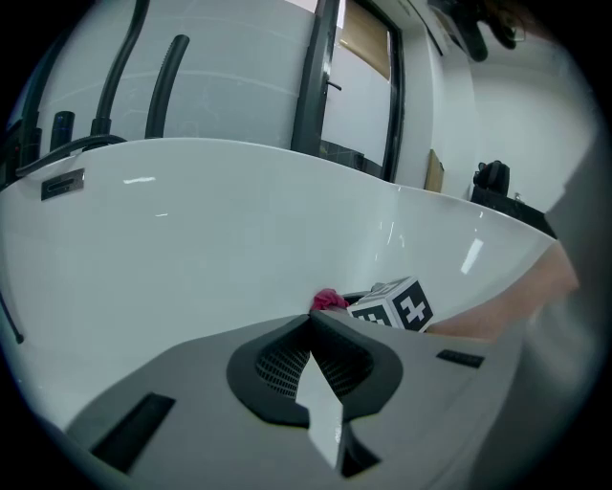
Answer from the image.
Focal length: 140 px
<question>Compute the depth of the cloth near 330,300 in camera coordinates. I need it in centimeters. No need to be exact.</question>
<answer>roughly 27 cm</answer>
<question>Which is nearer in depth, the spot at pixel 293,245 or the spot at pixel 334,126?</question>
<answer>the spot at pixel 293,245</answer>
<question>How far apart, point to point, are the cloth near 330,300 and the spot at pixel 281,263, in centimeters? No need to be exact.</question>
<answer>roughly 12 cm</answer>
<question>From the camera's point of view, is the spot at pixel 281,263 more than 30 cm away? Yes or no?</question>
<answer>no</answer>
<question>Is the spot at pixel 252,147 more than 40 cm from where the picture was taken? Yes or no?</question>
<answer>no</answer>
